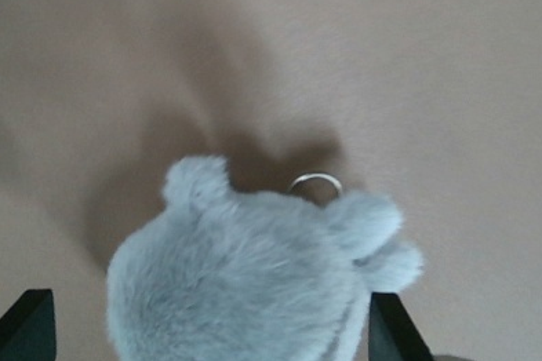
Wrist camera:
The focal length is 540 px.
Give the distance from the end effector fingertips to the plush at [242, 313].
0.5 in
